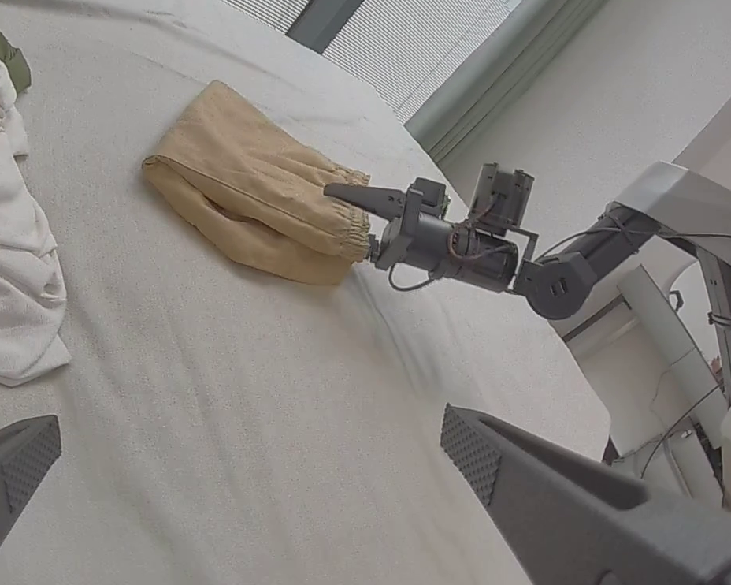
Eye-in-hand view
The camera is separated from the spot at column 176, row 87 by 43.2 cm.
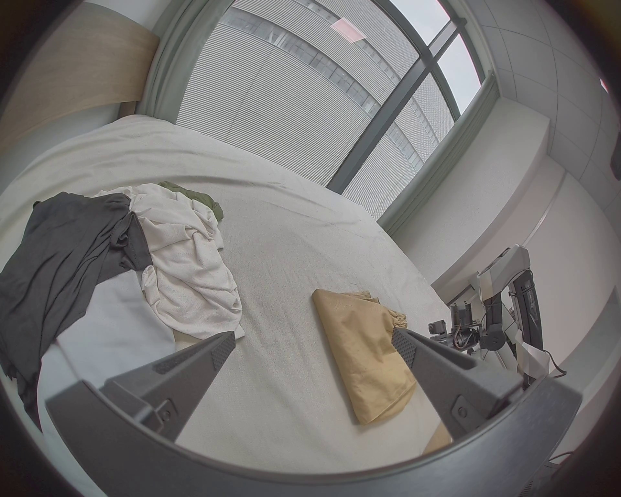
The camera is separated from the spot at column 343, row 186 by 139.4 cm.
